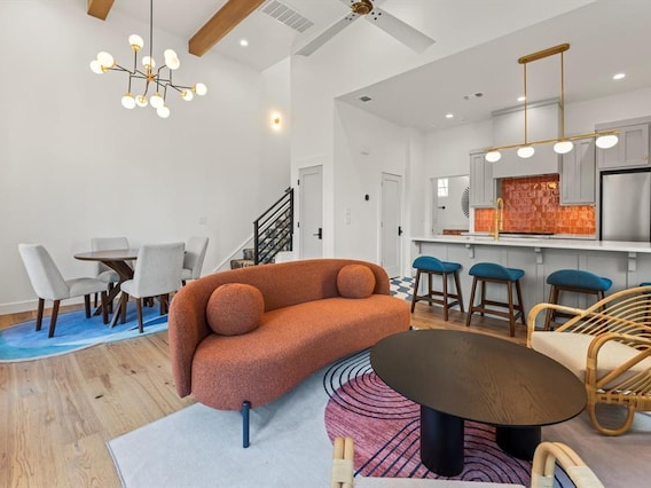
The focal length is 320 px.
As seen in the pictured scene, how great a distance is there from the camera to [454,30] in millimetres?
3695

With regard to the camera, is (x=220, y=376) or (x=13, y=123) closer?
(x=220, y=376)

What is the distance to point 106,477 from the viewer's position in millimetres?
1559

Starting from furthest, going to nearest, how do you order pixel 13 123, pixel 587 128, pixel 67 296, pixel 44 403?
pixel 587 128 → pixel 13 123 → pixel 67 296 → pixel 44 403

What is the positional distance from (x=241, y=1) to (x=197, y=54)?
166cm

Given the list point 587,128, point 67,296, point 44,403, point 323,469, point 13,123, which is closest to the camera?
point 323,469

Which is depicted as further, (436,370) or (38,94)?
(38,94)

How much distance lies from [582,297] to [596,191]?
2.54m

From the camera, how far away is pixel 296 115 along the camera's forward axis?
5889 millimetres

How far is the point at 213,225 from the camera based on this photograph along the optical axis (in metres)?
6.33

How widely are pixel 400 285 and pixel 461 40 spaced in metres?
3.85

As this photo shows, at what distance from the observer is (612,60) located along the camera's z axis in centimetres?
390

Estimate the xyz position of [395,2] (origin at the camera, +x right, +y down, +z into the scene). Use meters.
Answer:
(0.91, -3.12, 4.18)

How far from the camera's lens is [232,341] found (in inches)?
77.8

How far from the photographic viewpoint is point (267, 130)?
23.2 feet

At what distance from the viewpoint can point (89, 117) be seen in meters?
4.76

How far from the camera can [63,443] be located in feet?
5.87

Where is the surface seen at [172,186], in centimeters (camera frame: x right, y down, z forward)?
(-270, -102, 566)

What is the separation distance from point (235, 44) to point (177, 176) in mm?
2698

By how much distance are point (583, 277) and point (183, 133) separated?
610 centimetres

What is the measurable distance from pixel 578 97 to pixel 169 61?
5.95 meters

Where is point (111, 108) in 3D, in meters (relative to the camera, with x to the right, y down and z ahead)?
(-3.29, -2.09, 4.94)

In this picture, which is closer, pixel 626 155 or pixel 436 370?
pixel 436 370
